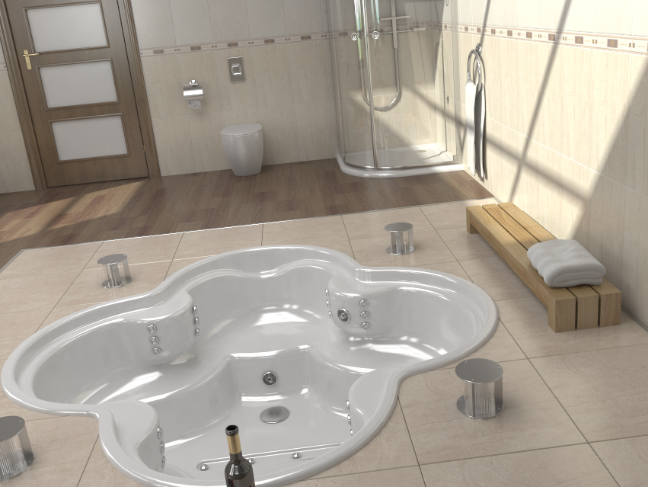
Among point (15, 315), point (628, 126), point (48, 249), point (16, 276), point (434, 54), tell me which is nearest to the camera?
point (628, 126)

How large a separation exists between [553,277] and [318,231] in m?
1.71

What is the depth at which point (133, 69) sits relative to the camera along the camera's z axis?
555 centimetres

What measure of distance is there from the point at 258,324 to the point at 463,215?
1.38 m

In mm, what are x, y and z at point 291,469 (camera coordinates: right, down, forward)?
(-94, 648, 1962)

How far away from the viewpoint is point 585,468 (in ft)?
6.12

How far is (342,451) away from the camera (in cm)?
201

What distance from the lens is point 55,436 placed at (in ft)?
7.47

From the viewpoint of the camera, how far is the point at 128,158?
581 cm

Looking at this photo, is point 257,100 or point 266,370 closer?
point 266,370

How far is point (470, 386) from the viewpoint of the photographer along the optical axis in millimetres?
2099

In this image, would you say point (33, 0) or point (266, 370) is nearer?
point (266, 370)

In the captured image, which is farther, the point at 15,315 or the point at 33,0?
the point at 33,0

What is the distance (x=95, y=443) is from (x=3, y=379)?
661mm

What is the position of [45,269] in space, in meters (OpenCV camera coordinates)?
(-1.58, 0.15, 3.87)

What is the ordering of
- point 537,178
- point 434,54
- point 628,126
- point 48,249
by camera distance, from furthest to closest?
1. point 434,54
2. point 48,249
3. point 537,178
4. point 628,126

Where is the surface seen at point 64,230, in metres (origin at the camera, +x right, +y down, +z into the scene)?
(-1.74, -0.09, 4.57)

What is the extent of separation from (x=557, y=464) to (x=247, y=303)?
2226mm

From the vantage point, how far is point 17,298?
3487mm

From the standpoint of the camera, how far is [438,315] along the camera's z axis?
319cm

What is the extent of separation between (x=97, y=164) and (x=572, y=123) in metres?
4.14

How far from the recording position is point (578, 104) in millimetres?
2932

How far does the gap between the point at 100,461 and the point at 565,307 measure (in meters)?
1.72
